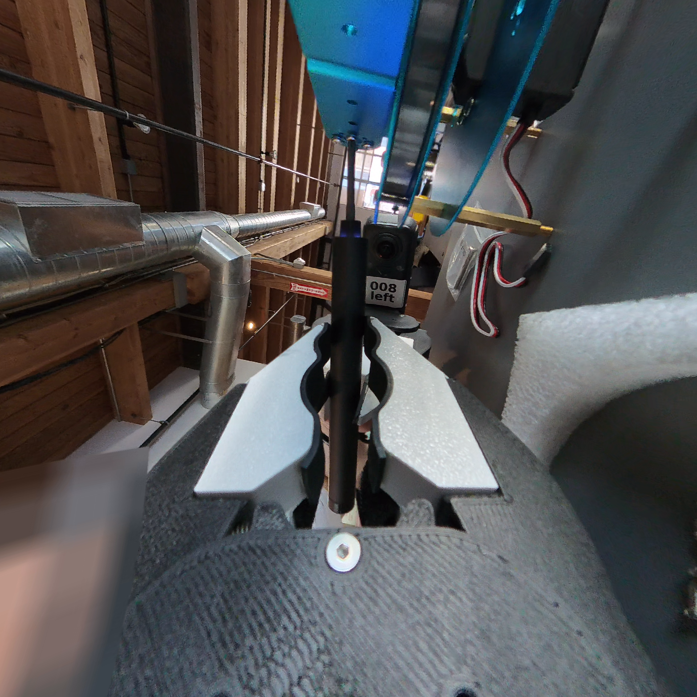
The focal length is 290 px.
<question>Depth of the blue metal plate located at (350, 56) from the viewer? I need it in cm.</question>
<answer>7.3cm</answer>
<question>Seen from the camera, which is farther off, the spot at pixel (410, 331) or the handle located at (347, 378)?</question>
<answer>the spot at pixel (410, 331)</answer>
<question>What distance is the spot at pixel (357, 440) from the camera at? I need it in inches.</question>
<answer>5.7in</answer>
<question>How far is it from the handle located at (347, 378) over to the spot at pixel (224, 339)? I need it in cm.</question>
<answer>308.6cm</answer>
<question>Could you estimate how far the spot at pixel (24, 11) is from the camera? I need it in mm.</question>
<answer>1607mm</answer>
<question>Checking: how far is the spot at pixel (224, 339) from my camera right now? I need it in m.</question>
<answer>2.955m</answer>
